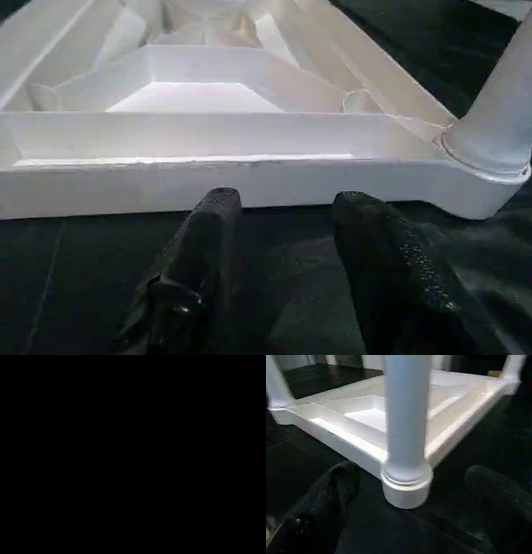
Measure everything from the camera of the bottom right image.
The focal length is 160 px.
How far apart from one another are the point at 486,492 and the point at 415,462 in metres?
0.088

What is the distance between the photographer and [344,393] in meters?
0.407

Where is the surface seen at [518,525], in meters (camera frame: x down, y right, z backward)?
(0.026, 0.045, -0.061)

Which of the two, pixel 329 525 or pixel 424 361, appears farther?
pixel 424 361

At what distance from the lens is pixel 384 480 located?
0.571 feet

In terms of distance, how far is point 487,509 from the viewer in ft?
0.250

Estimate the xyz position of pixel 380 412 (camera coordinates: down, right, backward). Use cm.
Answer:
(-10.4, -4.5, -38.8)

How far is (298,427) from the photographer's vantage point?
35.5 centimetres

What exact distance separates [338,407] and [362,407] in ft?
0.182

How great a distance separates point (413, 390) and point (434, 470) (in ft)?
0.478

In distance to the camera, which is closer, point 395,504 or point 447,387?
point 395,504

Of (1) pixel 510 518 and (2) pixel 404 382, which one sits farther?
(2) pixel 404 382

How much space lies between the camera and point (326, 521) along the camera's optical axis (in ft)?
0.210

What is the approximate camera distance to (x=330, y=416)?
33.0 cm

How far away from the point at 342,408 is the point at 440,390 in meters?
0.266

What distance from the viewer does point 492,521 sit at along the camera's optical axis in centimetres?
7.4

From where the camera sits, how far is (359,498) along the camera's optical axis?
20.6 cm

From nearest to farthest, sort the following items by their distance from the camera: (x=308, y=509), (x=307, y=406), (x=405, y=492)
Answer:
(x=308, y=509)
(x=405, y=492)
(x=307, y=406)

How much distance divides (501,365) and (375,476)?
2.274 feet

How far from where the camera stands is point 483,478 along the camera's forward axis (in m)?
0.081

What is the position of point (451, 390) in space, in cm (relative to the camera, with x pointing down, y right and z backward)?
(-18.6, 14.6, -45.1)

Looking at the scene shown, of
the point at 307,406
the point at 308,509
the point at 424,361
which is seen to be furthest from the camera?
the point at 307,406
